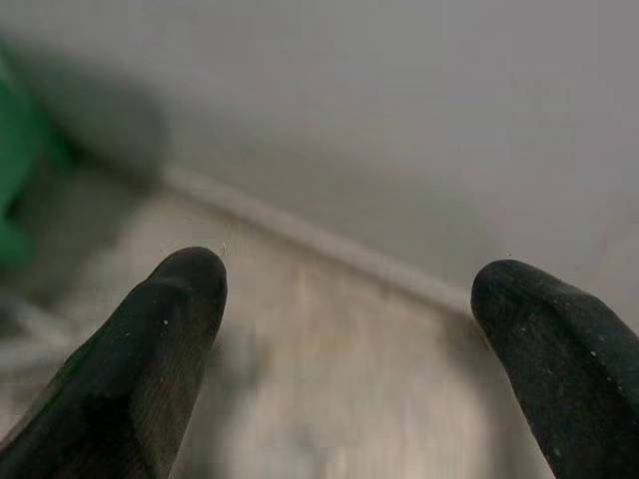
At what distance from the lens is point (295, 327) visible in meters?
0.77

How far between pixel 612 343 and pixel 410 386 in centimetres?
70.7

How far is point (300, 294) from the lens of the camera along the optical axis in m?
0.80

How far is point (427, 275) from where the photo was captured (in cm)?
70.8

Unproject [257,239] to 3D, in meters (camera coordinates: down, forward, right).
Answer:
(-0.005, 0.869, -0.140)

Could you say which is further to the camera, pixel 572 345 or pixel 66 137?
pixel 66 137

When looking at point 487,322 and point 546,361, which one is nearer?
point 546,361

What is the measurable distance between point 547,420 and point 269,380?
699 millimetres

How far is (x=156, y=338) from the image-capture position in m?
0.06

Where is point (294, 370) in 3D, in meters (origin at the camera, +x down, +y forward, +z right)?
(0.234, 0.731, -0.051)

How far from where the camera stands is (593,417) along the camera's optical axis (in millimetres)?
62

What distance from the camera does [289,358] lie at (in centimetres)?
74.2

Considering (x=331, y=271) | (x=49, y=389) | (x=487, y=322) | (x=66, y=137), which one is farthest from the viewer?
(x=66, y=137)

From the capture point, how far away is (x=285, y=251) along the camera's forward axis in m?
0.85

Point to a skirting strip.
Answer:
(329,244)

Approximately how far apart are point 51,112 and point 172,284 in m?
1.05

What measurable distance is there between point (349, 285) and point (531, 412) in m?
0.73

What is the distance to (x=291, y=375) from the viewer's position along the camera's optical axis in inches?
28.63
